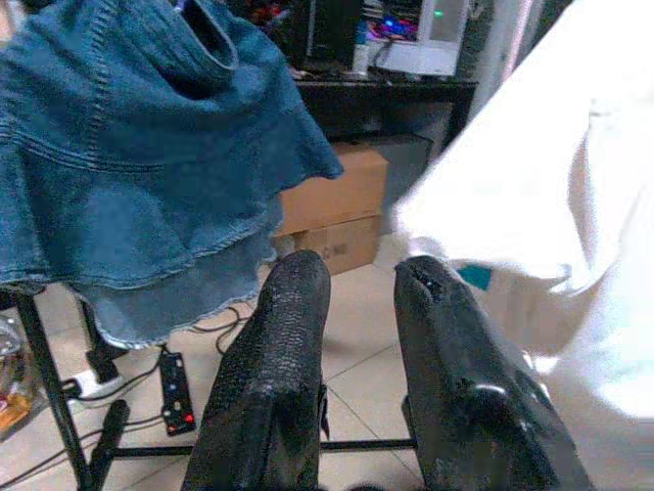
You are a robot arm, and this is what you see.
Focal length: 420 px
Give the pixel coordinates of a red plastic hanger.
not found

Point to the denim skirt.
column 123, row 154

